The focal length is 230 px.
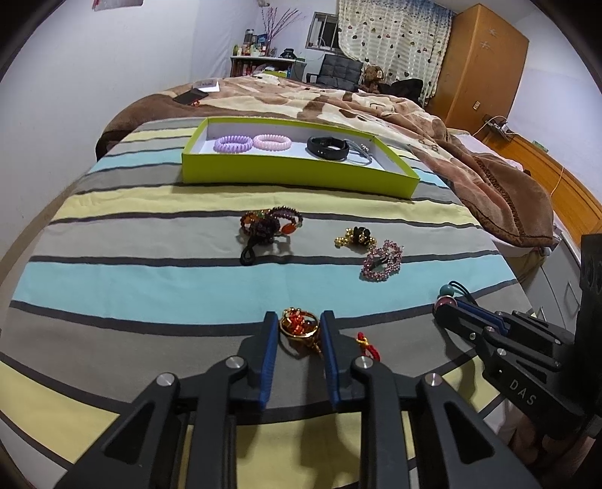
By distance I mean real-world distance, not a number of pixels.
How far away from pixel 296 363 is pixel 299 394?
0.018 meters

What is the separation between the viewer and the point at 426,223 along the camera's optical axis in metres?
0.245

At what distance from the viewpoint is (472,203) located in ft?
1.715

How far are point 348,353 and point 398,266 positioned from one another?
0.403 feet

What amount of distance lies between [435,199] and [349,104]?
978 mm

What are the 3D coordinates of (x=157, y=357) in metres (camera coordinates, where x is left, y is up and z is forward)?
(0.078, -0.055, 0.103)

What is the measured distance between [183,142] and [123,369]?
312mm

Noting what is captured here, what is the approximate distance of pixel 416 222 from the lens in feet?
0.791

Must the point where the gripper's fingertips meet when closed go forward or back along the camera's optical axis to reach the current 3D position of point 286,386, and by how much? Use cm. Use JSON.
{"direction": "back", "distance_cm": 2.3}

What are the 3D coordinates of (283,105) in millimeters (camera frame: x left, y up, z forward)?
(55, 594, 757)

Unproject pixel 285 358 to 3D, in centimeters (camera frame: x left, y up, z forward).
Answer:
(0.7, -5.4, 11.8)

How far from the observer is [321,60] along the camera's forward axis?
189.2cm

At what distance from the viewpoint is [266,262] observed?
16.4cm

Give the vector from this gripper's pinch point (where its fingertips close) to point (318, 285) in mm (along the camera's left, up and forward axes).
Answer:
(-14, 16, 27)

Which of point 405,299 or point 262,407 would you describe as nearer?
point 262,407

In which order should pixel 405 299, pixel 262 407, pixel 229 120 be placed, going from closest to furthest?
pixel 262 407, pixel 405 299, pixel 229 120

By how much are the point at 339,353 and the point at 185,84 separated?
1.151 metres

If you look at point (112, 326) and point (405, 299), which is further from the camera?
point (405, 299)

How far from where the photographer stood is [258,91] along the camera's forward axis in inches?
34.62

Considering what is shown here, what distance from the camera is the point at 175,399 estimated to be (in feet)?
0.189

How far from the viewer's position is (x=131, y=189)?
0.192 m

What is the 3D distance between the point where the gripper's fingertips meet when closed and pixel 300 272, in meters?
0.041

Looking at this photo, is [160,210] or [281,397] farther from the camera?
[160,210]

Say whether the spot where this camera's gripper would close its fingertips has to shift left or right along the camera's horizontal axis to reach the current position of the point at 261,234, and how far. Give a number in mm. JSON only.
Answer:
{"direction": "left", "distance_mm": 27}

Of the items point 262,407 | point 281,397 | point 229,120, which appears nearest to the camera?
point 262,407

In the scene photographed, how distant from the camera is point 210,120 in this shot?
0.938 feet

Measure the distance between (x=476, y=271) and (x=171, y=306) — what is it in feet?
0.958
